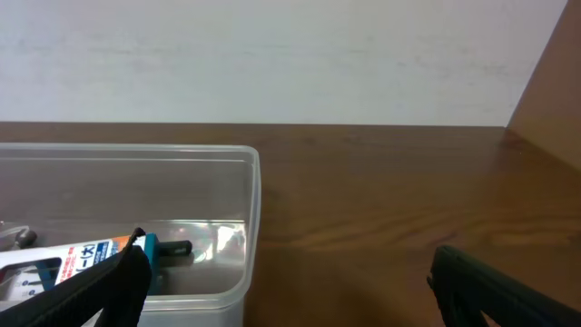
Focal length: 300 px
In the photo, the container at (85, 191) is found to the left of the gripper.
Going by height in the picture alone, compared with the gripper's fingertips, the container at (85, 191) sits higher.
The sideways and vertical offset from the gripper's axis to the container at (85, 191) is 0.229 m left and 0.095 m down.
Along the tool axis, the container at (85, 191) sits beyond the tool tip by 0.212 m.
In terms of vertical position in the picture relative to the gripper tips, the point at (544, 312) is further down.
